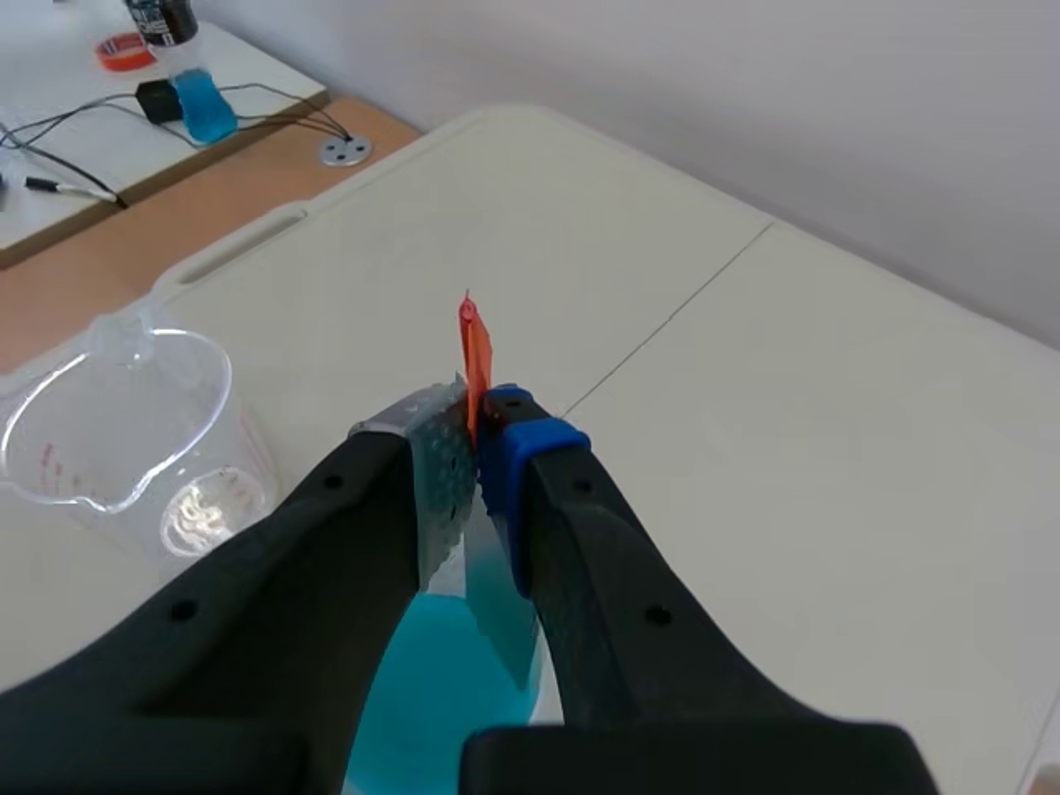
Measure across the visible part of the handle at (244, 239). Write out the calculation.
Real span: about 12.8 cm
Opposite edges: (150, 294), (304, 205)
Span in the image = sqrt((304 - 150)^2 + (294 - 205)^2) = 178 px
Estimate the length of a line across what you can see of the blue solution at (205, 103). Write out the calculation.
Real span: about 5.6 cm
Opposite edges: (183, 114), (221, 96)
Span in the image = sqrt((221 - 183)^2 + (114 - 96)^2) = 42 px
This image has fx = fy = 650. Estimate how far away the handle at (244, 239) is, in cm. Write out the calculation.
Depth = focal length * real span / span in the image = 650 * 12.8 / 178 = 46.7 cm
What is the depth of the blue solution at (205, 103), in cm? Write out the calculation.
Depth = focal length * real span / span in the image = 650 * 5.6 / 42 = 86.7 cm
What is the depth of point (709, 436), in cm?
36.0
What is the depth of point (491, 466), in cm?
11.7
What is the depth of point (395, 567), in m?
0.10
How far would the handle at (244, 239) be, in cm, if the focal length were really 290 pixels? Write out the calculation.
Depth = focal length * real span / span in the image = 290 * 12.8 / 178 = 20.9 cm
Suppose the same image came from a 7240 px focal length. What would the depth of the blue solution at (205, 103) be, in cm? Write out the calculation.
Depth = focal length * real span / span in the image = 7240 * 5.6 / 42 = 965.3 cm
